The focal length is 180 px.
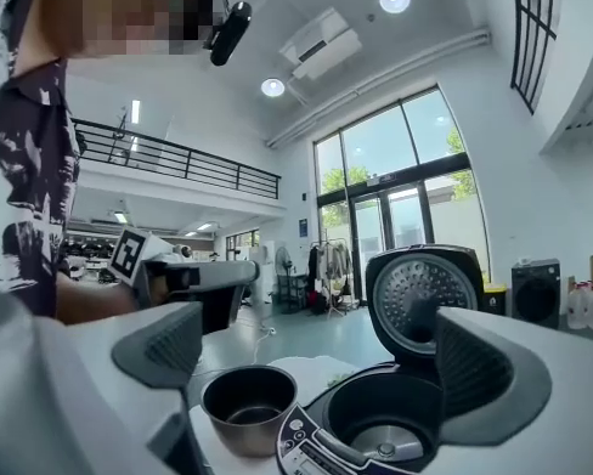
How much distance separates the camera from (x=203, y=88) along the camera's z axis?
370.5 centimetres

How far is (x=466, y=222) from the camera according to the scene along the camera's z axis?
89.57 inches

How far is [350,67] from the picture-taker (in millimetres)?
3209

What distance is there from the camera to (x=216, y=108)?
13.459 ft

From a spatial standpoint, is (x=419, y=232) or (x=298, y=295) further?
(x=298, y=295)

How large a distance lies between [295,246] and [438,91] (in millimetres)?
4844

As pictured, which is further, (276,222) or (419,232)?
(276,222)

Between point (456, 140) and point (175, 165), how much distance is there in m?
5.677

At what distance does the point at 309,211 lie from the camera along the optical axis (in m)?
4.485

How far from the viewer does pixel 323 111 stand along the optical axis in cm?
381.4

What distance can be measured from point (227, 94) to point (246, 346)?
594.8cm

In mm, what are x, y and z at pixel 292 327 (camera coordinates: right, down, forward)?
(-90, 1526, 2977)

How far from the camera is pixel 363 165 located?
12.161ft

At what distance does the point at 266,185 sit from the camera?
16.582ft

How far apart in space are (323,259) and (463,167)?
3127 millimetres

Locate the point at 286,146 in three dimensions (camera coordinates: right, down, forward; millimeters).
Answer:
(-356, -2791, 5229)

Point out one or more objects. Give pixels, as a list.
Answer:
- inner pot [250, 402]
